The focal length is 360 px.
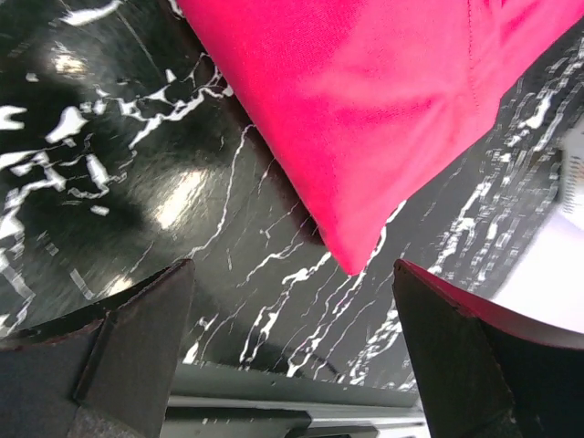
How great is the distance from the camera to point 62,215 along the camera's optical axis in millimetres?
140

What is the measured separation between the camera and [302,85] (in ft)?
0.495

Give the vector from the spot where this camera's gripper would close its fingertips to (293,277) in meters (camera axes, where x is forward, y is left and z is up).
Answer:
(0.092, 0.000, -0.018)

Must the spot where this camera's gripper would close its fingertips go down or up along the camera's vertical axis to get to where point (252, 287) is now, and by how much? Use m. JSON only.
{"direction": "down", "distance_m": 0.021}

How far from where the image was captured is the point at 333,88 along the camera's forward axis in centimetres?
16.1

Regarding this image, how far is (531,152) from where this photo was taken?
15.98 inches

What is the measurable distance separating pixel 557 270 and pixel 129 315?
27.18 inches

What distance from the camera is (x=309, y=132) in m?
0.164

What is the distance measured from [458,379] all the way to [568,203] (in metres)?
0.583

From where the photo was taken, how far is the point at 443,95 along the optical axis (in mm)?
226

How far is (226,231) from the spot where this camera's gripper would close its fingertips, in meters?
0.057

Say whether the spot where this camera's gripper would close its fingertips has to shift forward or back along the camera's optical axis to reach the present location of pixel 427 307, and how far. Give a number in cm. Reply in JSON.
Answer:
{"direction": "back", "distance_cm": 3.8}

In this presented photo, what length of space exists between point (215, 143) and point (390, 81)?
0.095m

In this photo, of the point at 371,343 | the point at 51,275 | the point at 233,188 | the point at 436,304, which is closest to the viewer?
the point at 436,304

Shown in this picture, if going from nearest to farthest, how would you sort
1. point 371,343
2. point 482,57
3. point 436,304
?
point 436,304, point 482,57, point 371,343

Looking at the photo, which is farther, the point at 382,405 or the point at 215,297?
the point at 382,405

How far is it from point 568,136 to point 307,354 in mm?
429

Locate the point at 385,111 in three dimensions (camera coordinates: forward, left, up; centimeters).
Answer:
(18.9, -4.8, 5.9)

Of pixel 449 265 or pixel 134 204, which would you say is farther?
pixel 449 265

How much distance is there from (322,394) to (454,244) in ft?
0.678

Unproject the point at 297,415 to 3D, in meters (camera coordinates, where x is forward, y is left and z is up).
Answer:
(0.331, -0.001, -0.180)

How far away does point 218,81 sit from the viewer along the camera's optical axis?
0.508ft

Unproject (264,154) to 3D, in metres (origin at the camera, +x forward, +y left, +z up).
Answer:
(0.185, 0.016, 0.035)

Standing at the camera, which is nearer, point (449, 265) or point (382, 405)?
point (449, 265)

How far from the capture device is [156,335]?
110 millimetres

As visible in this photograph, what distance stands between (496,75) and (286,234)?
18.4 cm

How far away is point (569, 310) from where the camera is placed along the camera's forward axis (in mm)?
559
